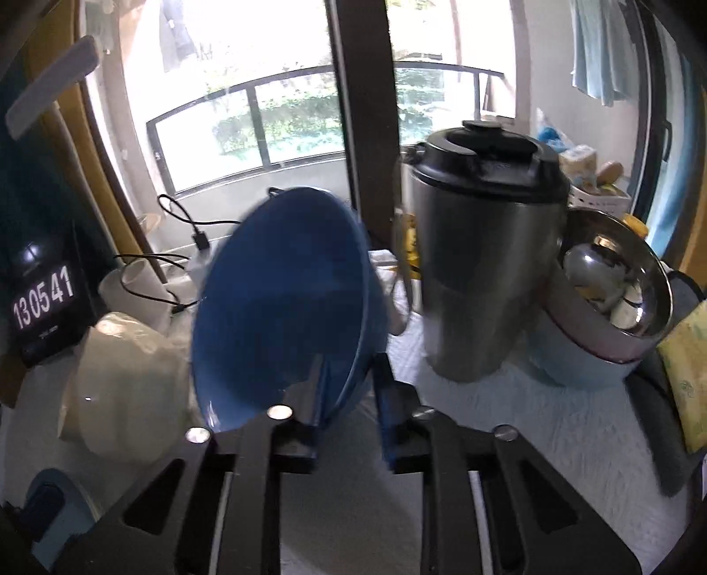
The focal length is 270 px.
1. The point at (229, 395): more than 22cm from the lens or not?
No.
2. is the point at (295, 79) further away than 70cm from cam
Yes.
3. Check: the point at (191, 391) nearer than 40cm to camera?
Yes.
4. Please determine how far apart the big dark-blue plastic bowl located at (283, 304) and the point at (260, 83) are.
About 173.2cm apart.
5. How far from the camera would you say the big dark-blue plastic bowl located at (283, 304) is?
I'd estimate 20.5cm.
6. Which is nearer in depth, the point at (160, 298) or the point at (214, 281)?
I'd say the point at (214, 281).
